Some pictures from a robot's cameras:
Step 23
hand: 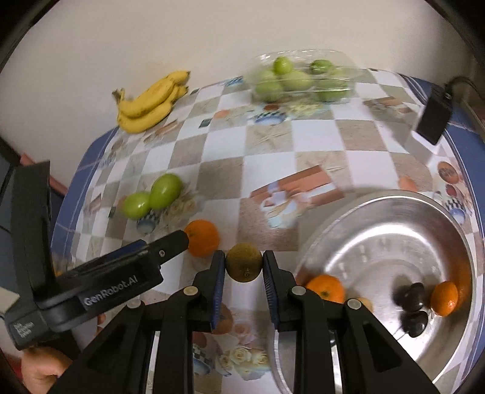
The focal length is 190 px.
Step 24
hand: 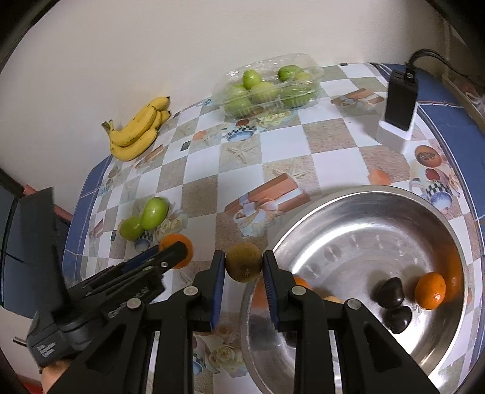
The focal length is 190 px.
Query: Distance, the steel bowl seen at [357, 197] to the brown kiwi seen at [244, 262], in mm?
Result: 119
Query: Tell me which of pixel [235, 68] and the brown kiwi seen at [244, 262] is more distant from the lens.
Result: pixel [235, 68]
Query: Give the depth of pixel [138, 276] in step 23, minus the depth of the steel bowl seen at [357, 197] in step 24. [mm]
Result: -60
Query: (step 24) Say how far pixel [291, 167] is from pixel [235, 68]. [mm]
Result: 257
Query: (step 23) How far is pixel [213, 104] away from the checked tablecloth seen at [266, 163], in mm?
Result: 199
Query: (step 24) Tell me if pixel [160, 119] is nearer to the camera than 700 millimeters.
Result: yes
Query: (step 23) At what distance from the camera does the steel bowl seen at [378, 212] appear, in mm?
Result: 139
